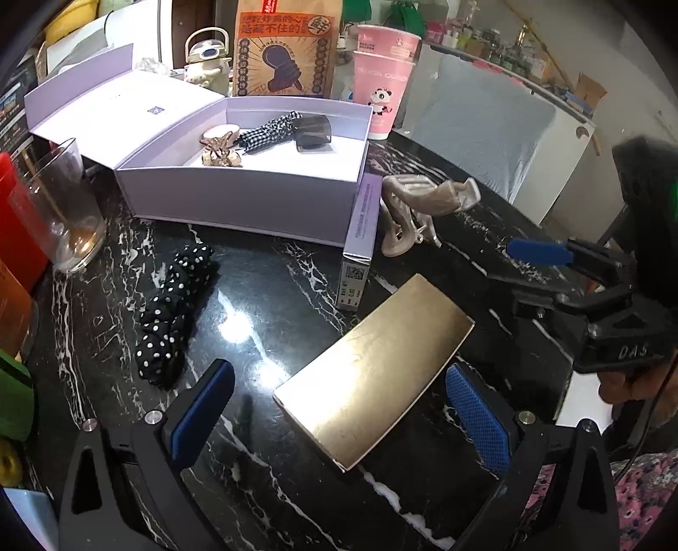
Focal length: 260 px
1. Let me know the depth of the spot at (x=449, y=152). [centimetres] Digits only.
72.8
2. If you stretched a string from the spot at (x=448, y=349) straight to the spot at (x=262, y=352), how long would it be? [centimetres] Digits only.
10.3
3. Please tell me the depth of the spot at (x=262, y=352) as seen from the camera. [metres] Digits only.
0.147
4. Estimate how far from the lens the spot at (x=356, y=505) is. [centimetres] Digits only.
10.0
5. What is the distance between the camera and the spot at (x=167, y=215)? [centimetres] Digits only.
19.9
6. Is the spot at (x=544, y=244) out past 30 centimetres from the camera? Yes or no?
no
